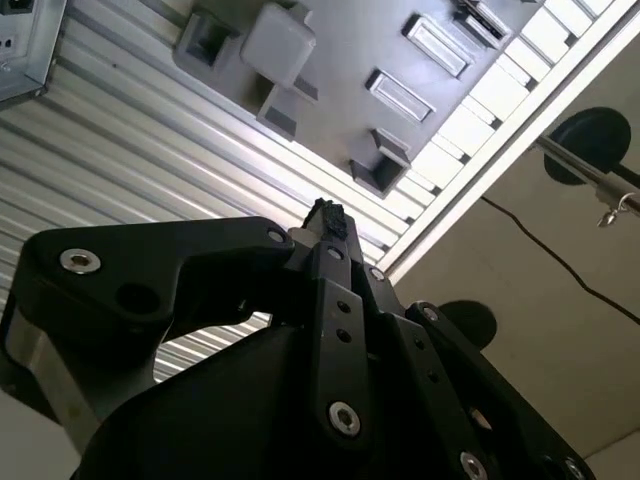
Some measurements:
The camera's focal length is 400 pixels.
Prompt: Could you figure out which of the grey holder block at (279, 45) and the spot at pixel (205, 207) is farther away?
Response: spot at pixel (205, 207)

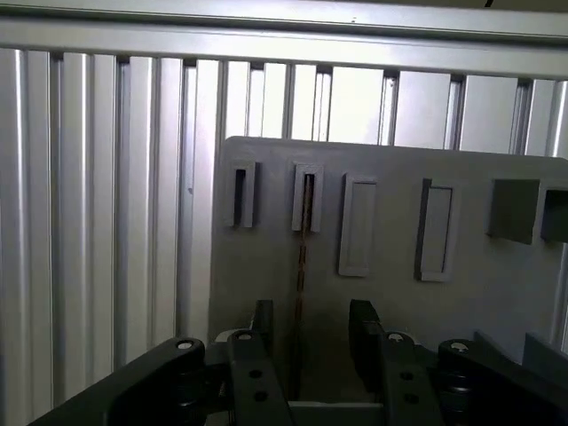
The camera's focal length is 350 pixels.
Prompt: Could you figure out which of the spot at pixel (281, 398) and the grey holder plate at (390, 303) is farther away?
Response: grey holder plate at (390, 303)

